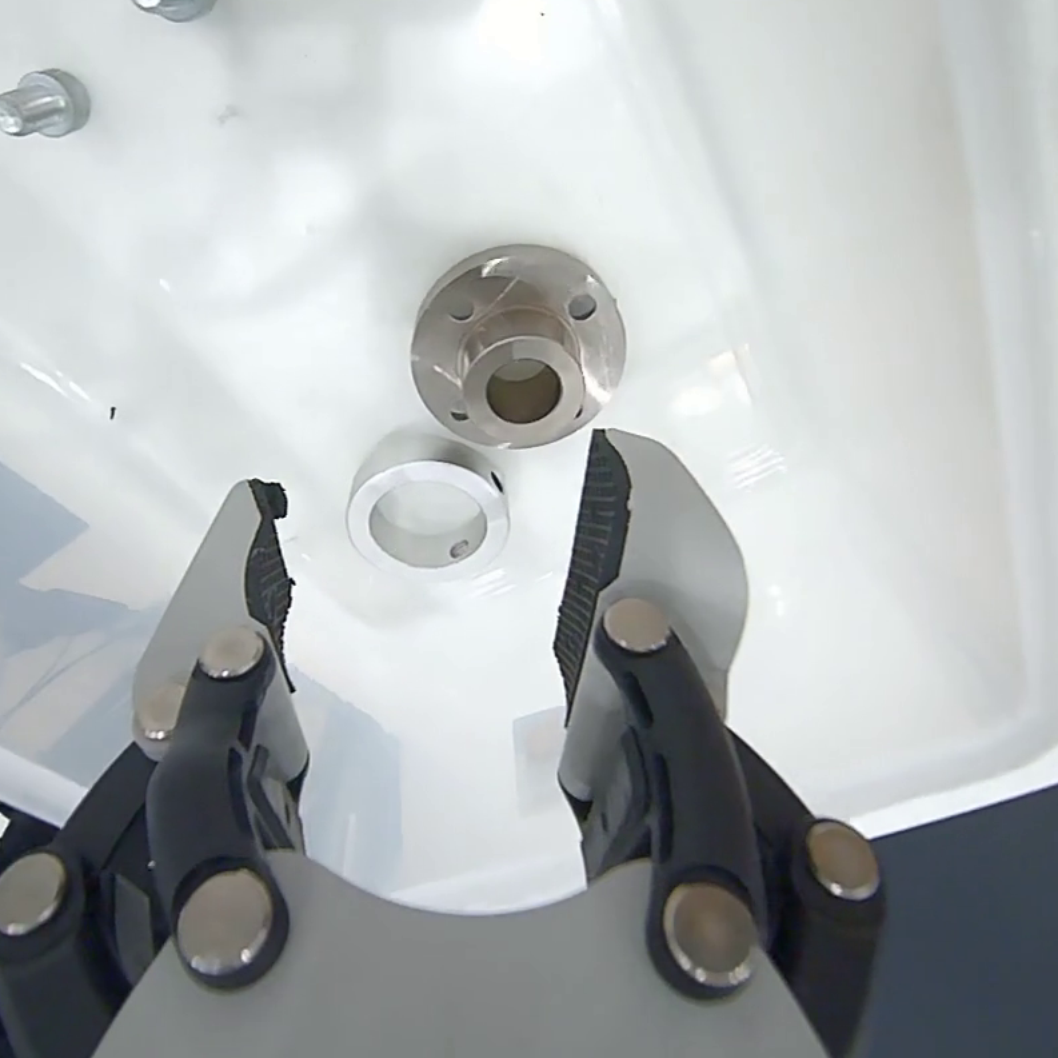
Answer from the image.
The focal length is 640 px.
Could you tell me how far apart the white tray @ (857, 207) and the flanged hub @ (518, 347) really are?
0.090 metres
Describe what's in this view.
A two-finger gripper is open over a glossy bin holding a flanged metal part, a metal ring and a couple of bolts near the top left.
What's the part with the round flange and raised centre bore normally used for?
It's normally used to mount something onto a shaft or rod, bolted through the flange holes.
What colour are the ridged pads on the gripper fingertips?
The ridged pads are black.
